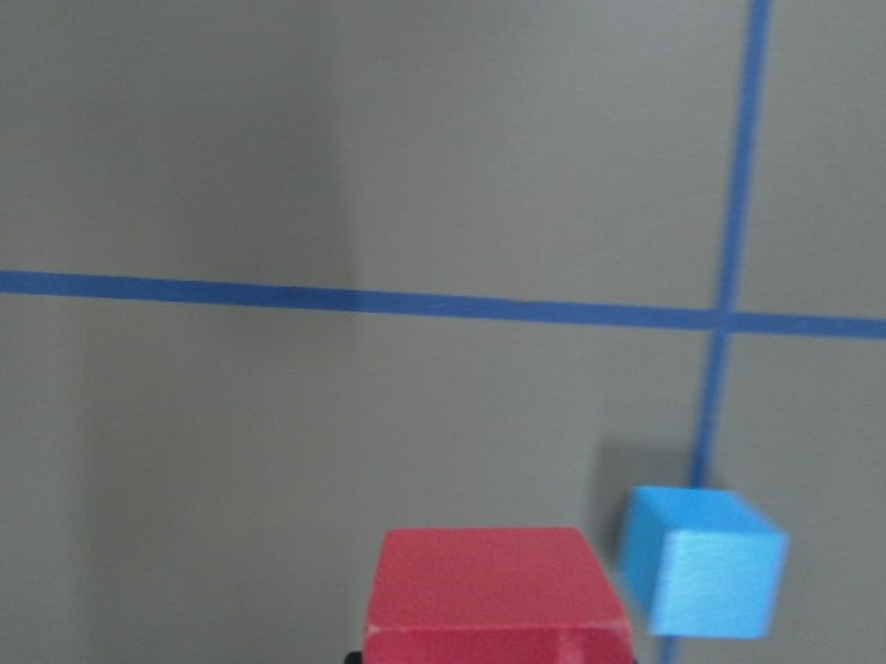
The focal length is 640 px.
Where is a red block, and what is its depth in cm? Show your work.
Location: (450, 602)
Endpoints: (373, 596), (615, 596)
Span in the image = 615 − 373 = 242 px
Physical span ≈ 5.0 cm
Depth = focal length × physical span ÷ span in the image = 640 × 5.0 ÷ 242 = 13.2 cm
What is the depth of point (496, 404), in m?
0.281
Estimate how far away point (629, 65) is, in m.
0.259
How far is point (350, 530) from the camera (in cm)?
28.6
